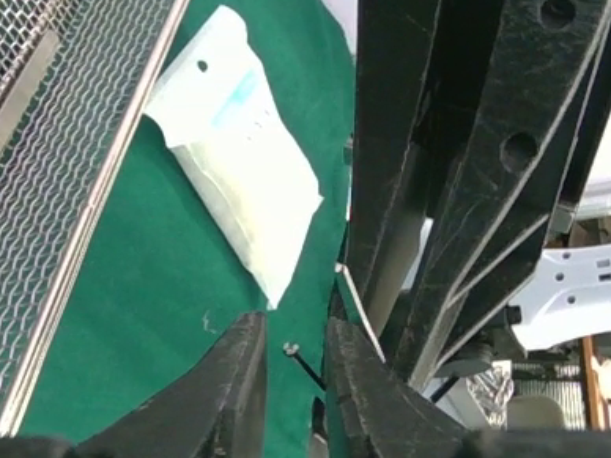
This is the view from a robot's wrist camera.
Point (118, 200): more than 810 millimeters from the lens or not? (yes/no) no
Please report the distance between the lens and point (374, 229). It's roughly 180 millimeters from the lens.
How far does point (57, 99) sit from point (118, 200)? Around 69 millimeters, point to point.
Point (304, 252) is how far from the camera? I'd estimate 531 millimeters.
